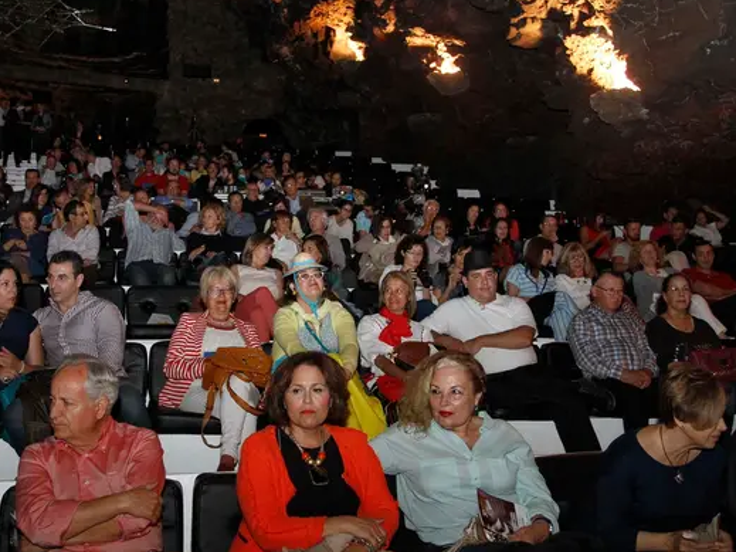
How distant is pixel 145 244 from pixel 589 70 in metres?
6.94

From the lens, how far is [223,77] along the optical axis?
2104cm

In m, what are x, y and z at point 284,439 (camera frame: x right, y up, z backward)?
(-0.26, -0.51, -2.66)

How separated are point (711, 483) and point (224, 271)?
2.27m

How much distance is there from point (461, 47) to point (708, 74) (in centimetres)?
527

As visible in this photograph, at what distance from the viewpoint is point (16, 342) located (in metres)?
3.83

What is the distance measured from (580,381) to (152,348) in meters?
2.22

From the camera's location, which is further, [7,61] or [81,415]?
[7,61]

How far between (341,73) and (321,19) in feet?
4.06

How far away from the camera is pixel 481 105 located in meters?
14.5

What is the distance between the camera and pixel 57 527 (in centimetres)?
239

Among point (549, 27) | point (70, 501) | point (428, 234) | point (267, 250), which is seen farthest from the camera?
point (549, 27)

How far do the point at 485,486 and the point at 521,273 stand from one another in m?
3.41

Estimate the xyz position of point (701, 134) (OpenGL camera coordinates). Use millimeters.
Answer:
(3974, 1693, -10332)

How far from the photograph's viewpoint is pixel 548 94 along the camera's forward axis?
12718mm

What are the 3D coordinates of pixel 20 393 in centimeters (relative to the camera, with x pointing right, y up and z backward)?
(-131, -44, -320)

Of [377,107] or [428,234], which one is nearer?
[428,234]

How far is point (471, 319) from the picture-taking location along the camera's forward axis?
4.42 m

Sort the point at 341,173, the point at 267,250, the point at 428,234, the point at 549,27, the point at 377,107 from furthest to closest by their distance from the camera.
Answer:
1. the point at 377,107
2. the point at 341,173
3. the point at 549,27
4. the point at 428,234
5. the point at 267,250

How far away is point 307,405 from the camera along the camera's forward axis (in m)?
2.64

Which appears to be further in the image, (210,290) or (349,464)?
(210,290)

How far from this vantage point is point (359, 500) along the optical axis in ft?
8.79

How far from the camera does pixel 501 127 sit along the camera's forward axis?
47.4ft
